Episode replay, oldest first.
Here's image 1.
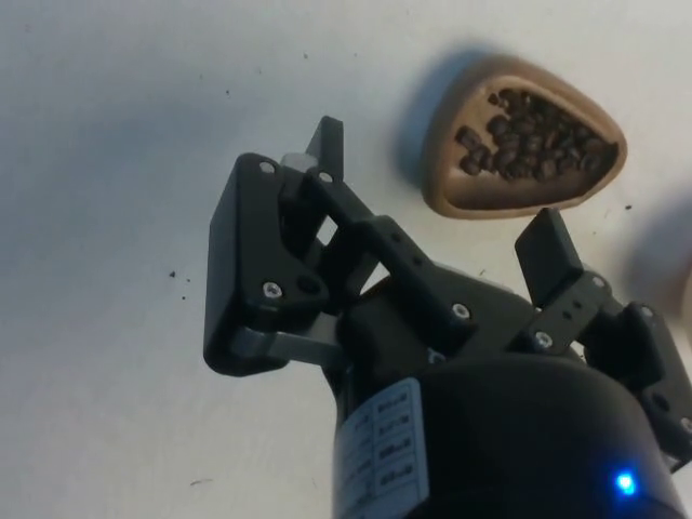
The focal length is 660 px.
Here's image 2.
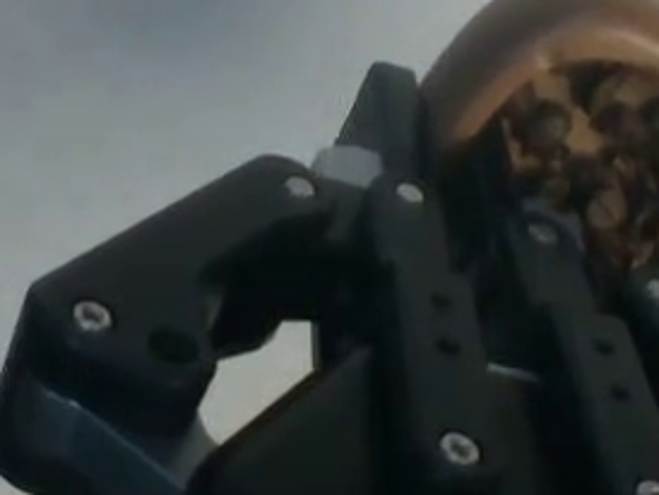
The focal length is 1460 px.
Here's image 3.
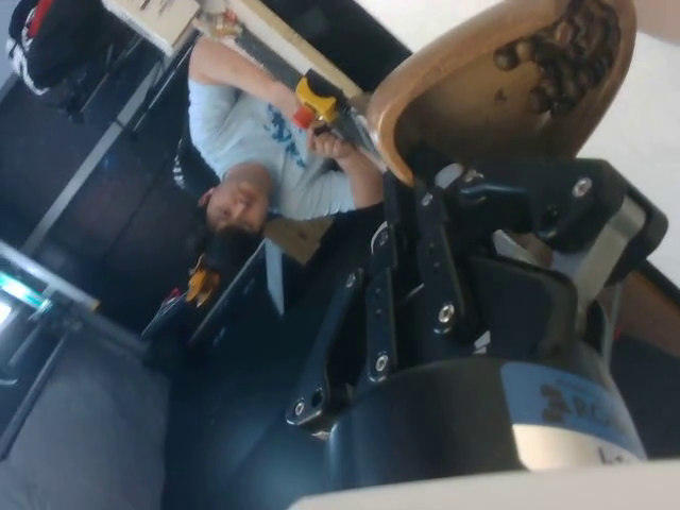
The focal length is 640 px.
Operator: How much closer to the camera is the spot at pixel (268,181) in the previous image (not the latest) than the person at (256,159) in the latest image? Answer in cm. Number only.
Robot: 165.5
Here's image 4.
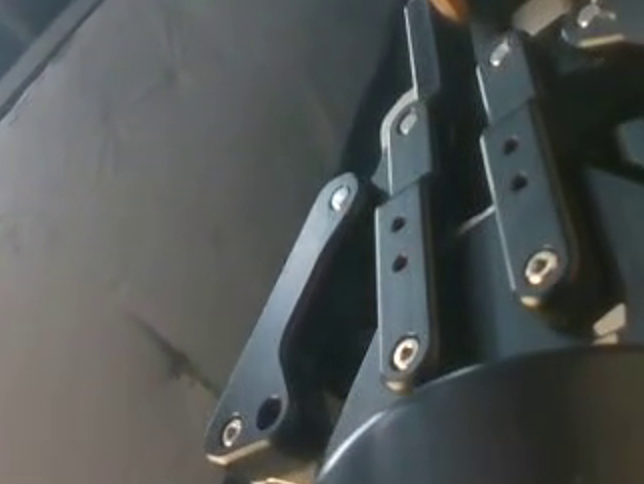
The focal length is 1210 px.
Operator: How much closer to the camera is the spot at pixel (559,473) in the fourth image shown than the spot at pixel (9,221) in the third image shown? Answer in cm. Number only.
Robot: 339.0
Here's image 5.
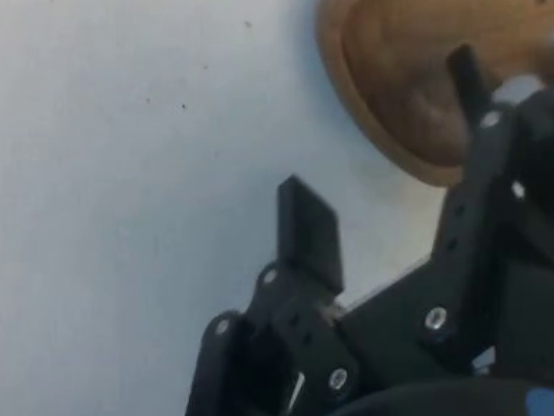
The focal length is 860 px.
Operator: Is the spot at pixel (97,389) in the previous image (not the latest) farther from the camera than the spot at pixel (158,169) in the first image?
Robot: Yes
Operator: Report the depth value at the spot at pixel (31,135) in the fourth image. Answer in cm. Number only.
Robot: 226.7
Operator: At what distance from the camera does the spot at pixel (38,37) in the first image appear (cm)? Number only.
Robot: 27.0
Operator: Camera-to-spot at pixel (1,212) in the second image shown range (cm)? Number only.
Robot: 39.4
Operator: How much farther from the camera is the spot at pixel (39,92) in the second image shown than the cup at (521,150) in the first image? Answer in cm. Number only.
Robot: 6.7
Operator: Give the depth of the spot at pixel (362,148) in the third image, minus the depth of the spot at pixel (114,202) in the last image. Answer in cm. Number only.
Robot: 119.6
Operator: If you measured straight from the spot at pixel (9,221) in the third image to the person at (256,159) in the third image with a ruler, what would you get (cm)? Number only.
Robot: 227.1
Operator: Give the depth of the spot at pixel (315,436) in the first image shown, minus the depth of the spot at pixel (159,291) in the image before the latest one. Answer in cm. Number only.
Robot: -190.2
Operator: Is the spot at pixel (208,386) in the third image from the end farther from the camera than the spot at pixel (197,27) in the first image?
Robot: Yes
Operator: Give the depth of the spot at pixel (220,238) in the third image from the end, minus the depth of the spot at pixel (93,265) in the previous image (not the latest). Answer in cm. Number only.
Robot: -43.6
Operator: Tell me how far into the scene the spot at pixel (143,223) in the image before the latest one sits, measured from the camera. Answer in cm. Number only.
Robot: 239.5
